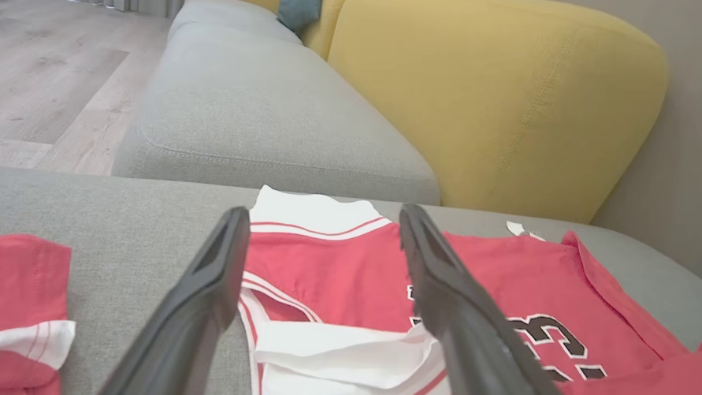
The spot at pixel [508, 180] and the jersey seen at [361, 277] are 0.47 m apart.
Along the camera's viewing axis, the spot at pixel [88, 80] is 1.50 m out.
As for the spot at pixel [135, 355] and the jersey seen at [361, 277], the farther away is the jersey seen at [361, 277].
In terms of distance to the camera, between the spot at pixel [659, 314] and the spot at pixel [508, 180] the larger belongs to the spot at pixel [508, 180].
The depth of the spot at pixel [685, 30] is 0.71 m.
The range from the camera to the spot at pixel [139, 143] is 0.55 m.
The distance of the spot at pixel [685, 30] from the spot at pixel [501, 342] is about 0.93 m.
